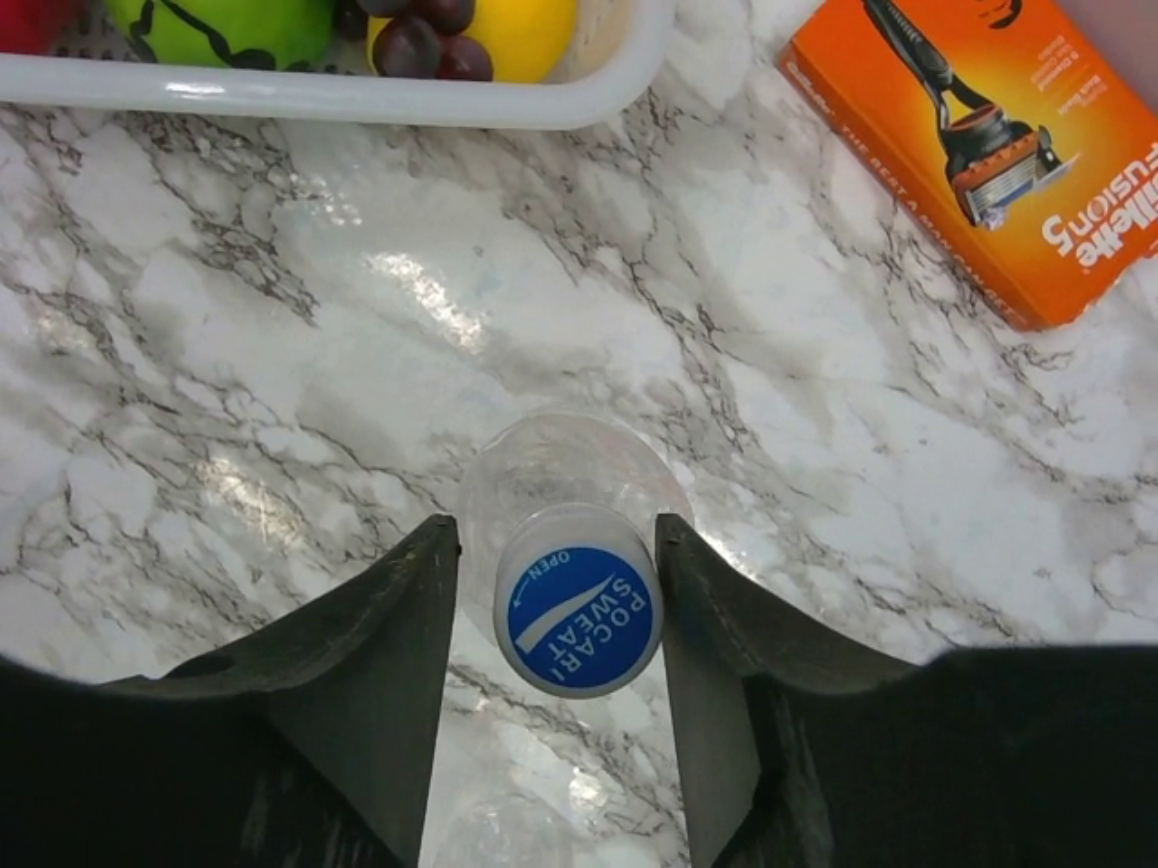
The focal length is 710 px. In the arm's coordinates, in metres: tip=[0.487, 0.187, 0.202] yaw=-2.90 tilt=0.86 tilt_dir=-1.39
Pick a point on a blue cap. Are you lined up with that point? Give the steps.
Blue cap: at (579, 626)
Spot straight below the gripper: (554, 531)
Gap right in the picture: about 0.002 m
Gap up in the picture: about -0.011 m
Picture right, in the arm's axes = (cos(yaw), sin(yaw)) = (cos(-2.90), sin(-2.90)) = (-0.971, -0.239)
Picture up, in the arm's axes = (-sin(yaw), cos(yaw)) = (0.239, -0.971)
Move = gap right * picture right + gap up * picture up = 0.002 * (-0.971, -0.239) + (-0.011) * (0.239, -0.971) = (-0.005, 0.010) m
New position = tip + move = (0.487, 0.187) + (-0.005, 0.010) = (0.482, 0.197) m
Distance to move = sqrt((-0.005)^2 + 0.010^2) = 0.011 m
Lined up (within 0.02 m)? 0.011 < 0.02, so yes
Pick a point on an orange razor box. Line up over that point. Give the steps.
Orange razor box: at (987, 154)
Spot straight below the gripper: (554, 531)
Gap right in the picture: about 0.198 m
Gap up in the picture: about 0.142 m
Picture right, in the arm's axes = (cos(yaw), sin(yaw)) = (cos(-2.90), sin(-2.90)) = (-0.971, -0.239)
Picture up, in the arm's axes = (-sin(yaw), cos(yaw)) = (0.239, -0.971)
Move = gap right * picture right + gap up * picture up = 0.198 * (-0.971, -0.239) + 0.142 * (0.239, -0.971) = (-0.158, -0.185) m
New position = tip + move = (0.487, 0.187) + (-0.158, -0.185) = (0.329, 0.002) m
Distance to move = sqrt((-0.158)^2 + (-0.185)^2) = 0.243 m
Lined up before the move (within 0.02 m)? 0.243 >= 0.02, so no
